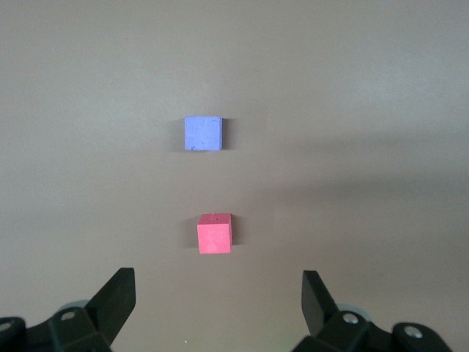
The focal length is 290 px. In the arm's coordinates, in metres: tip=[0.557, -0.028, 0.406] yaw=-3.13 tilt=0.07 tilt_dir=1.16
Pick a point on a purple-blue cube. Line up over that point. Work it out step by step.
Purple-blue cube: pixel (201, 133)
Spot straight below the gripper: (237, 179)
Gap right in the picture ≈ -0.059 m
Gap up in the picture ≈ 0.091 m
Picture right, in the arm's axes = (cos(yaw), sin(yaw)) = (cos(-3.13), sin(-3.13)) = (-1.000, -0.012)
Picture up, in the arm's axes = (-sin(yaw), cos(yaw)) = (0.012, -1.000)
Move = gap right × picture right + gap up × picture up = -0.059 × (-1.000, -0.012) + 0.091 × (0.012, -1.000) = (0.060, -0.090) m
Goal = tip + move = (0.557, -0.028) + (0.060, -0.090) = (0.617, -0.118) m
Length of the move = √(0.060² + (-0.090)²) = 0.108 m
Already lined up (within 0.02 m)? 0.108 ≥ 0.02, so no
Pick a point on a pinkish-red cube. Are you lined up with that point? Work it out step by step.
Pinkish-red cube: pixel (215, 234)
Spot straight below the gripper: (237, 179)
Gap right in the picture ≈ -0.042 m
Gap up in the picture ≈ -0.097 m
Picture right, in the arm's axes = (cos(yaw), sin(yaw)) = (cos(-3.13), sin(-3.13)) = (-1.000, -0.012)
Picture up, in the arm's axes = (-sin(yaw), cos(yaw)) = (0.012, -1.000)
Move = gap right × picture right + gap up × picture up = -0.042 × (-1.000, -0.012) + (-0.097) × (0.012, -1.000) = (0.041, 0.098) m
Goal = tip + move = (0.557, -0.028) + (0.041, 0.098) = (0.598, 0.070) m
Length of the move = √(0.041² + 0.098²) = 0.106 m
Lined up (within 0.02 m)? 0.106 ≥ 0.02, so no
